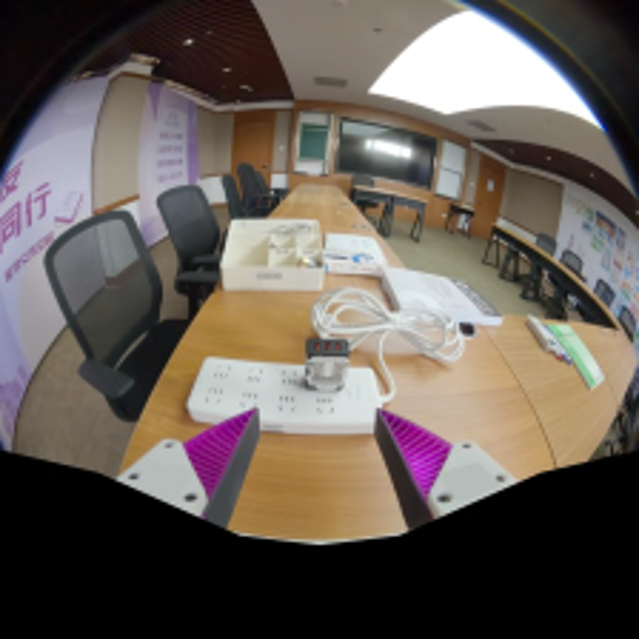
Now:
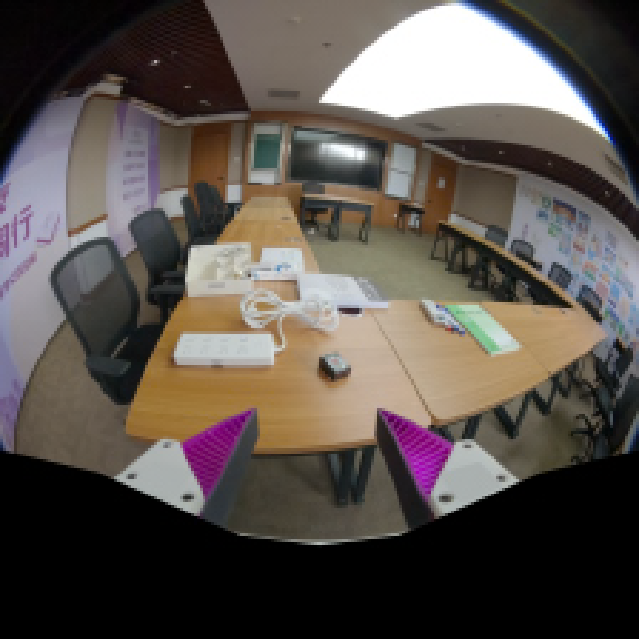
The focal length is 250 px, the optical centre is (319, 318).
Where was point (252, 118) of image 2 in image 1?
[297, 107]
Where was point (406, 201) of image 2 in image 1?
[456, 201]
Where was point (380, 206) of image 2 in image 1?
[431, 205]
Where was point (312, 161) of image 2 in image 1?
[359, 154]
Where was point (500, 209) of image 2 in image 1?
[547, 217]
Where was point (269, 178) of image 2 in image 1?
[316, 168]
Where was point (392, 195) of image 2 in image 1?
[442, 194]
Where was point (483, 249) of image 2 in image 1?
[539, 259]
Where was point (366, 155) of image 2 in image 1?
[413, 152]
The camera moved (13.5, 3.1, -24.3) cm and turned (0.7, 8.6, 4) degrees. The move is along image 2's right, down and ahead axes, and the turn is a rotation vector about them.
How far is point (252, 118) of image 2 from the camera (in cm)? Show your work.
Match in image 1: (297, 107)
Lens distortion: too large to triangulate
Depth ≈ 397.7 cm
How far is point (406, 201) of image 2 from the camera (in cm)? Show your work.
Match in image 1: (456, 201)
Lens distortion: too large to triangulate
Depth ≈ 580.6 cm
